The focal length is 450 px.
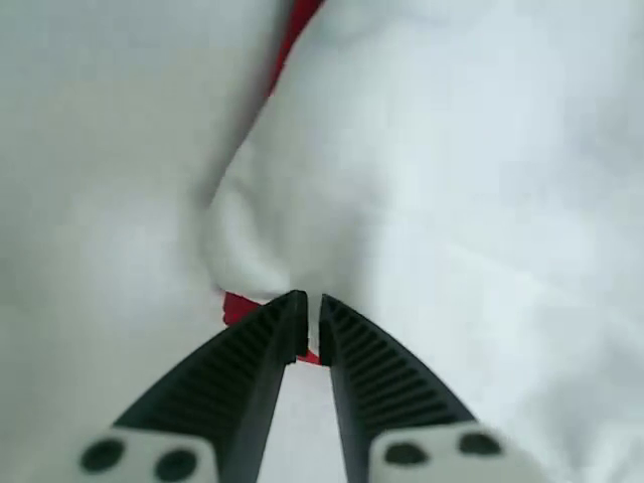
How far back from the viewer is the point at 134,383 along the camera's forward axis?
172 millimetres

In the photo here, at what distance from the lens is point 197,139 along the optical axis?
0.474 feet

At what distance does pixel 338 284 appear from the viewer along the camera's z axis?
140mm

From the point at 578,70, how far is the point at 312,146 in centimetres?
8.8

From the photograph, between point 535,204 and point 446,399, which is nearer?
point 446,399

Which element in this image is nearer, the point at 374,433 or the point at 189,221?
the point at 374,433

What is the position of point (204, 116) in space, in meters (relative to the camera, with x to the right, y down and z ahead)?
(-0.040, -0.039, 0.142)

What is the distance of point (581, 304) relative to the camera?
0.551 feet

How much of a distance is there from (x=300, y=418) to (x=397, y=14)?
0.146 meters

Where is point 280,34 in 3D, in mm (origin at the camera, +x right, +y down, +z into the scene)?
(-15, -61, 135)

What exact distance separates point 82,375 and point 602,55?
0.689 ft

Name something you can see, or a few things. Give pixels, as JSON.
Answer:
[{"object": "white shirt", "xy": [453, 201]}]

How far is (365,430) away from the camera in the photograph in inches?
3.29

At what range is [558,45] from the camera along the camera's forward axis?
0.461 feet

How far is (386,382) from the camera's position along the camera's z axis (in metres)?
0.095

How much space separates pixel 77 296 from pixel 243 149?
0.081 m

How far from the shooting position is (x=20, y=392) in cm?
17.2
